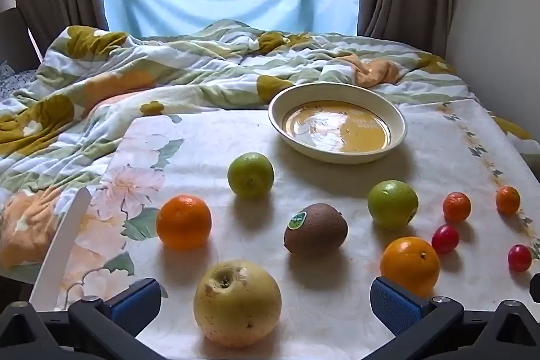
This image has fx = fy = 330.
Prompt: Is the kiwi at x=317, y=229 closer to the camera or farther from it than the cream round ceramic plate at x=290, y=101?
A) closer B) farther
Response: A

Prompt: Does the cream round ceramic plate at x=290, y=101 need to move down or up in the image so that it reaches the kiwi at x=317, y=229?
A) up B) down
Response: B

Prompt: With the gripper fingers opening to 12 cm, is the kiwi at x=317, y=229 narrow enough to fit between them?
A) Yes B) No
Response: A

